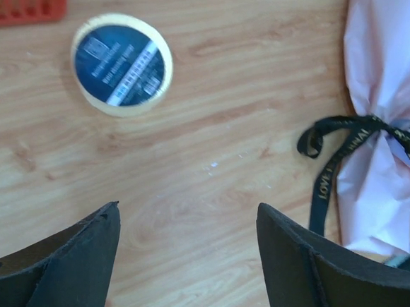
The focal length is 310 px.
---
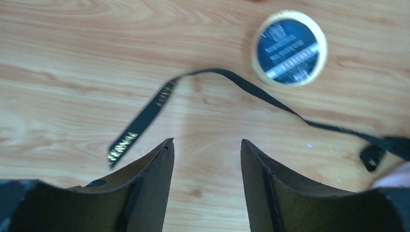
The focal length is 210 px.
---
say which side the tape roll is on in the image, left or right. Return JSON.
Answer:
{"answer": "right"}
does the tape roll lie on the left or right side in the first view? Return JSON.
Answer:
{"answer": "left"}
